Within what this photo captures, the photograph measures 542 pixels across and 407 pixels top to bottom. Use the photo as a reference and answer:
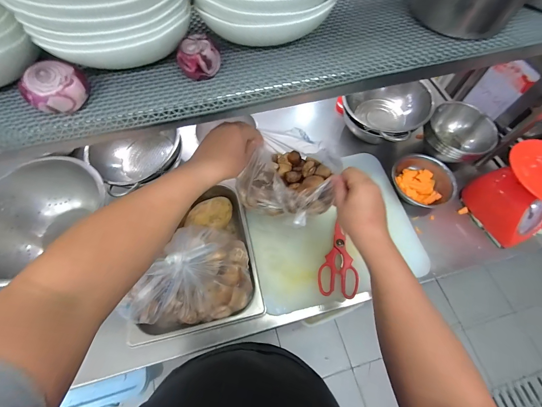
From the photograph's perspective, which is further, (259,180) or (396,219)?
(396,219)

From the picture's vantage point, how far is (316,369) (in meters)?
1.397

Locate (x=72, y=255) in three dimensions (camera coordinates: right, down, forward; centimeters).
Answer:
(-20.4, 5.4, 26.8)

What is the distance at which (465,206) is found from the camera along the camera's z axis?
726mm

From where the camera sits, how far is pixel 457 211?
2.352ft

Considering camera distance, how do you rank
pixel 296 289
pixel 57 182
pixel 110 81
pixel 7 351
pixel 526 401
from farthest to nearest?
1. pixel 526 401
2. pixel 57 182
3. pixel 296 289
4. pixel 110 81
5. pixel 7 351

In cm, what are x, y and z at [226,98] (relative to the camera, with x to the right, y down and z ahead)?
(-4.7, -11.2, 27.8)

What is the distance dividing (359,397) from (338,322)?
355 mm

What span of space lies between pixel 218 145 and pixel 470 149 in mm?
754

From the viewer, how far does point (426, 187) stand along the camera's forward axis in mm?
719

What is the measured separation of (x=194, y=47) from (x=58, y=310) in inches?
11.36

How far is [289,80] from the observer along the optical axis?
29.0cm

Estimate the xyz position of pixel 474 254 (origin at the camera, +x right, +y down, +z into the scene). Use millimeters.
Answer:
(539, 134, 688)

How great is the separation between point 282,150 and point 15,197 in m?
0.668

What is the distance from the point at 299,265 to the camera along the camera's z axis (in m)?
0.642

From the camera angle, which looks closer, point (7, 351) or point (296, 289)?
point (7, 351)

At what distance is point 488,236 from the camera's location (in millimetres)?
689

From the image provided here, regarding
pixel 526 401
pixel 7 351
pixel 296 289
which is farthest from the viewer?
pixel 526 401

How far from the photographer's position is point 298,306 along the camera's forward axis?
1.969 ft

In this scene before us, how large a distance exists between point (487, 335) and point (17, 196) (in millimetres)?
2227

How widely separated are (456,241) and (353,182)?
0.478 meters

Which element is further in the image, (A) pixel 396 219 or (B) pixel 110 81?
(A) pixel 396 219

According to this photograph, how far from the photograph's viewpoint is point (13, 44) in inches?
9.77
